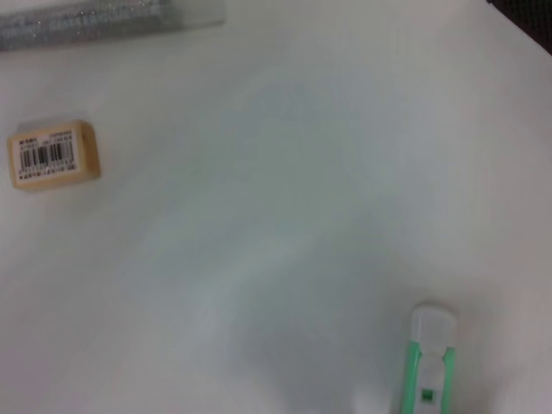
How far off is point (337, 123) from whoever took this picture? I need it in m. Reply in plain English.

The picture puts point (337, 123) at a depth of 0.201 m.

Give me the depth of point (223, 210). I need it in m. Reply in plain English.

The camera is separated from point (223, 210) by 0.205 m.

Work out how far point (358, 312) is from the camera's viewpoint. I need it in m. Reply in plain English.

Measured from the camera, point (358, 312) is 0.194 m away.

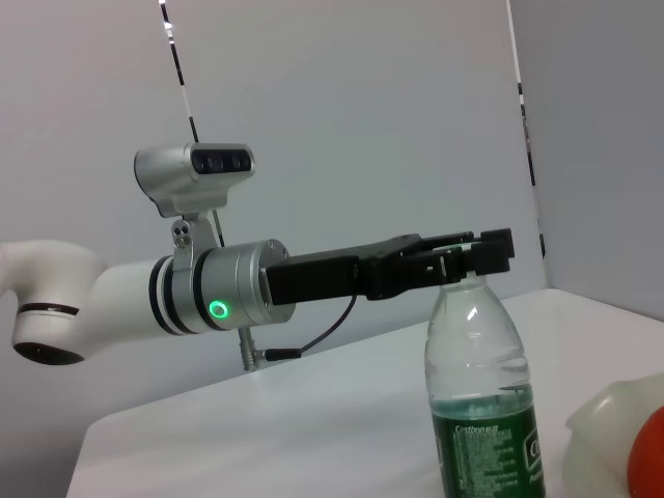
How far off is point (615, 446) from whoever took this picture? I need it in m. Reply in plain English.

The picture puts point (615, 446) at a depth of 0.394 m.

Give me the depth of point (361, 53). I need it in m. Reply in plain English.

The camera is separated from point (361, 53) by 0.739 m.

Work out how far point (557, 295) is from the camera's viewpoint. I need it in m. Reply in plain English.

Measured from the camera, point (557, 295) is 0.792 m away.

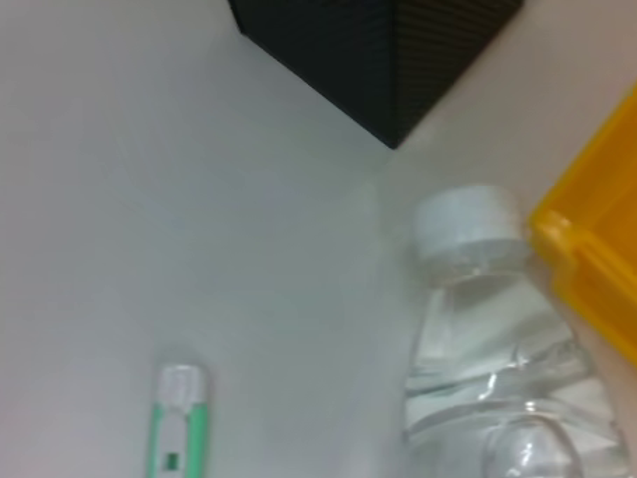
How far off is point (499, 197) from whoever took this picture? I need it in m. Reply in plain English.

The picture puts point (499, 197) at a depth of 0.233 m.

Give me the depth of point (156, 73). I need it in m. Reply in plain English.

The camera is separated from point (156, 73) by 0.295 m.

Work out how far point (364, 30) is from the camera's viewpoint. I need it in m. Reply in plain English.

Measured from the camera, point (364, 30) is 0.216 m away.

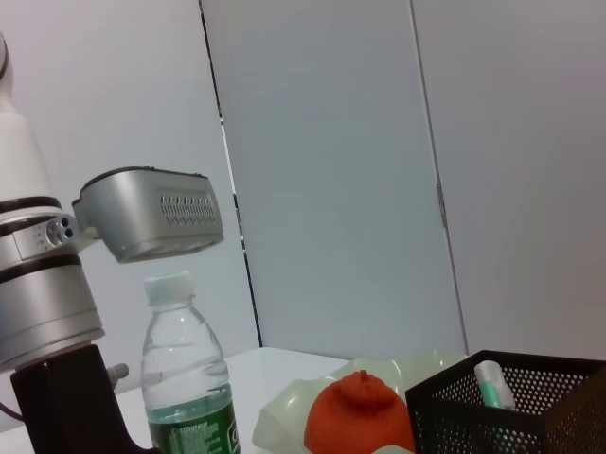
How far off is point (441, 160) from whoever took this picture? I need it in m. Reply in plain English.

The picture puts point (441, 160) at a depth of 0.598 m.

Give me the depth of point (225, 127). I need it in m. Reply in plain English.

The camera is separated from point (225, 127) by 0.901 m.

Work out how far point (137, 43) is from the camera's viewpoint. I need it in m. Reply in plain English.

Measured from the camera, point (137, 43) is 0.840 m away.

